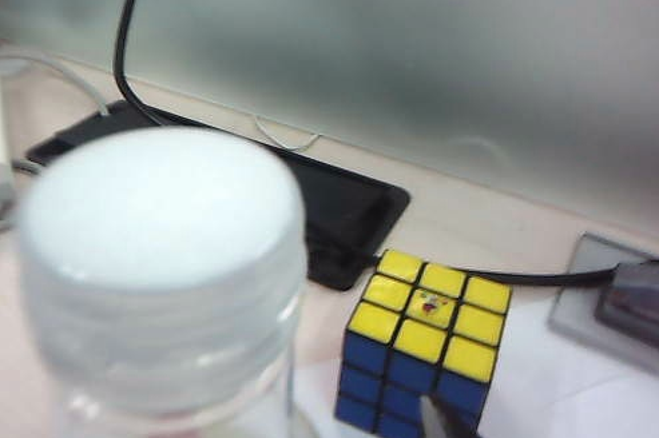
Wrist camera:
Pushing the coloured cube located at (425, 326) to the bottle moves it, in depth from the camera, closer
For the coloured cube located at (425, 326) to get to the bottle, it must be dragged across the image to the left.
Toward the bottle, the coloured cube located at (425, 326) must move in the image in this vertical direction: up.
